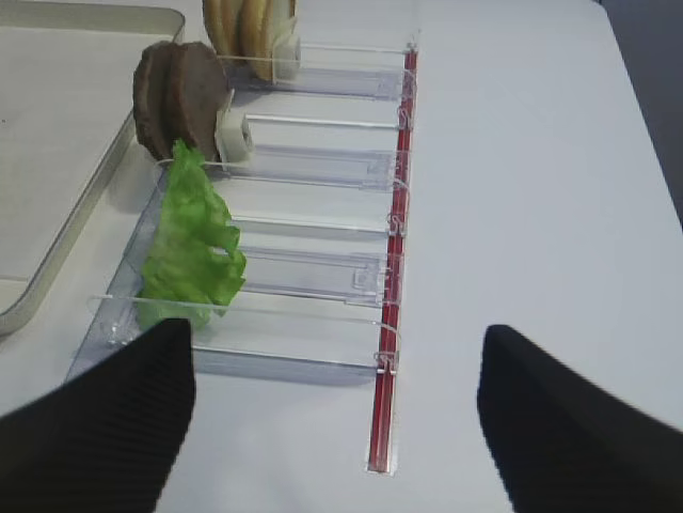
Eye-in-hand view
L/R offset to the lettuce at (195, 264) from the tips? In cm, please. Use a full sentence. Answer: The side offset from the fingertips to the lettuce at (195, 264) works out to 8.4 centimetres left.
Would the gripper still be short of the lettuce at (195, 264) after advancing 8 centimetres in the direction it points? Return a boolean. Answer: True
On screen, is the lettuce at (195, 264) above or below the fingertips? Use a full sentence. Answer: The lettuce at (195, 264) appears above the fingertips in the image.
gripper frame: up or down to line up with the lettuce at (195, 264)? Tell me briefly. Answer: Move the gripper down.
